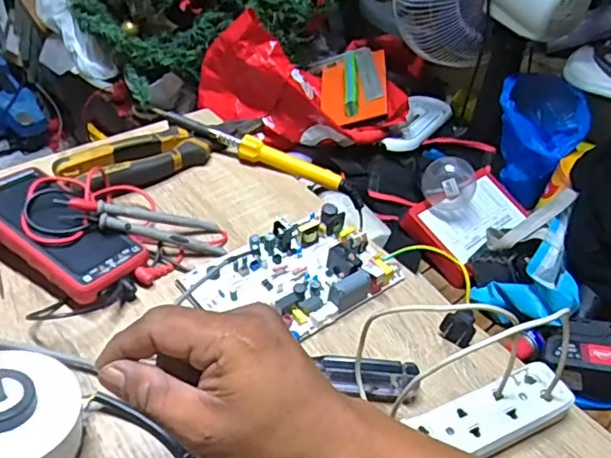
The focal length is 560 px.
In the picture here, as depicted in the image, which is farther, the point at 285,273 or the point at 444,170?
the point at 444,170

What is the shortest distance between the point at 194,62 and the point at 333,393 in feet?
3.219

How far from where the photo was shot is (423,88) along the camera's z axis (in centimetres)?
142.9

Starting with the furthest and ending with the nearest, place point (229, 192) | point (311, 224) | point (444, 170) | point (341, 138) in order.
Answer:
1. point (341, 138)
2. point (444, 170)
3. point (229, 192)
4. point (311, 224)

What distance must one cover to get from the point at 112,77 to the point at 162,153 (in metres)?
0.867

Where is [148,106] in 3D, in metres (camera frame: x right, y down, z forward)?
(-0.334, -0.260, 1.223)

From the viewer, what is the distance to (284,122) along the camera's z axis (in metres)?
1.083

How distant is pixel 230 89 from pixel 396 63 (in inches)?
18.78

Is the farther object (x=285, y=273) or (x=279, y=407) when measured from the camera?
(x=285, y=273)

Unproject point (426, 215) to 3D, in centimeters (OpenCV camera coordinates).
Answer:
(21.5, -2.4, 99.0)

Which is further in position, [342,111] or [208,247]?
[342,111]

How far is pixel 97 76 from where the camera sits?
1344mm

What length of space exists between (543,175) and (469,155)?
15.1cm

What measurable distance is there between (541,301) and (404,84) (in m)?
0.604

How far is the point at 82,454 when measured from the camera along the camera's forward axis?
1.230 ft

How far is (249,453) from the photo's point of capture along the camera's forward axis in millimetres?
278

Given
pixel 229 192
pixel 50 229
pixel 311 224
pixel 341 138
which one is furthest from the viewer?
pixel 341 138

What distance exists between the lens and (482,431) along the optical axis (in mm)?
384

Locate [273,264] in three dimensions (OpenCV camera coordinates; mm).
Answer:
(-28, 33, 508)

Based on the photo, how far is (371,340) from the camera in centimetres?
46.6

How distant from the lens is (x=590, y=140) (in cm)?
104.7

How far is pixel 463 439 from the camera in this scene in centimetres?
37.9

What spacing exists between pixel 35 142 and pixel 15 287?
1.465 m
